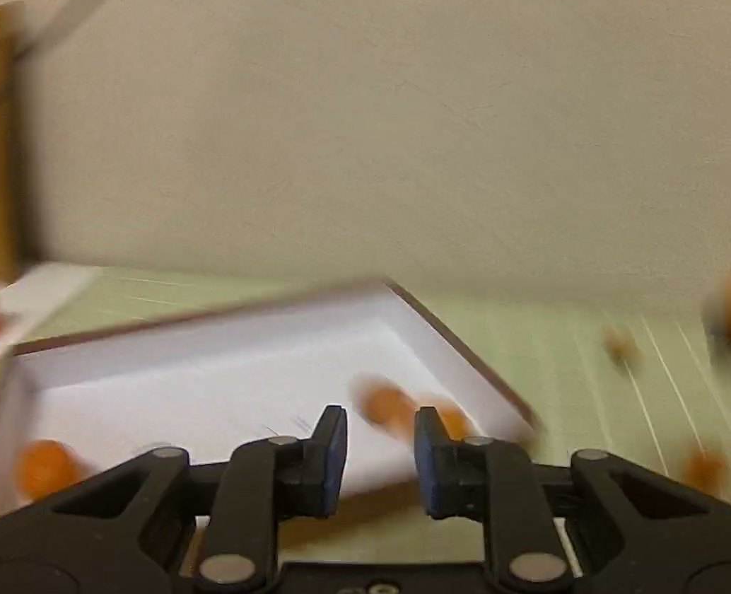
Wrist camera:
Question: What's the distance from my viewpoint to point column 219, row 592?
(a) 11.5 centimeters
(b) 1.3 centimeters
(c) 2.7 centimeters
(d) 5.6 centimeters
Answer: d

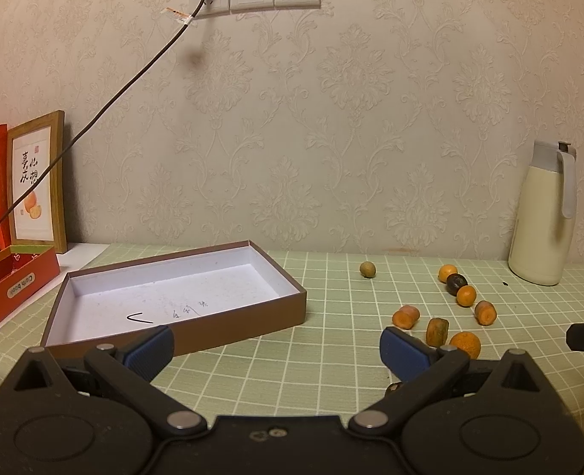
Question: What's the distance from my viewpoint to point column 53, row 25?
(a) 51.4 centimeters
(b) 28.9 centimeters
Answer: a

